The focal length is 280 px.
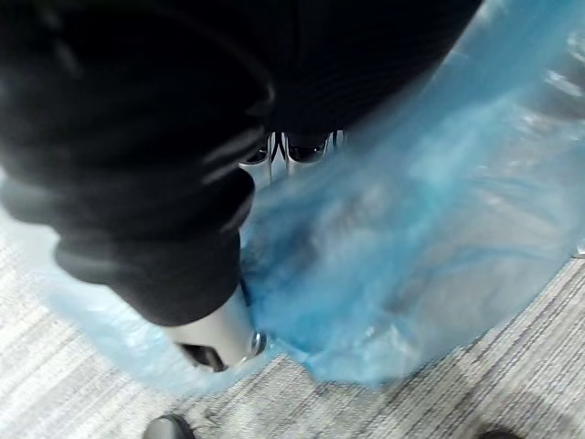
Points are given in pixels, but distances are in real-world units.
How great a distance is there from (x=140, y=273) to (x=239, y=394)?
18.74 inches

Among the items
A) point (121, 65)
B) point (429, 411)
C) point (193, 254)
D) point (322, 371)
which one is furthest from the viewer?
point (429, 411)

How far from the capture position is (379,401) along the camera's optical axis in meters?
0.44

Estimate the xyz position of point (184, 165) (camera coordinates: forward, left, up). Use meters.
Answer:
(0.045, 0.016, 0.011)

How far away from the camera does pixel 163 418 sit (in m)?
0.44

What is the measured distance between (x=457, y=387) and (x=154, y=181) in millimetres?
547

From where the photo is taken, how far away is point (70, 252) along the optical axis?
0.247 ft

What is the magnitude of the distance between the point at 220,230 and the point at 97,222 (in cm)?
3.0

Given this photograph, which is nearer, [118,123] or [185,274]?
[118,123]

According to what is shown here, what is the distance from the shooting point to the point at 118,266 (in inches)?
2.78

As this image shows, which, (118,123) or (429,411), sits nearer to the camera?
(118,123)

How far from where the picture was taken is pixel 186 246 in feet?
0.25

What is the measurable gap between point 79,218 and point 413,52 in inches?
4.10

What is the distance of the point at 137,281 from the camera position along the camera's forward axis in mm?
74

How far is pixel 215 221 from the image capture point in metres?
0.08

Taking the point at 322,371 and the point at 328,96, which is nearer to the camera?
the point at 328,96

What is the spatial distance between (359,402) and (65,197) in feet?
1.63

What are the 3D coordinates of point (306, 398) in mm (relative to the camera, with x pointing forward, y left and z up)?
(446, -37, -270)

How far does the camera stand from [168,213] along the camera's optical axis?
6.6cm

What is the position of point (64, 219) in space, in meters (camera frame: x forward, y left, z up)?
(0.067, 0.053, 0.003)

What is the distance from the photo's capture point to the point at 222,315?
10.7cm

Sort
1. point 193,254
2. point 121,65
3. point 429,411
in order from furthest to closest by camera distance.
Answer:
1. point 429,411
2. point 193,254
3. point 121,65

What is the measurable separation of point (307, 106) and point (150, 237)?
5.9 centimetres
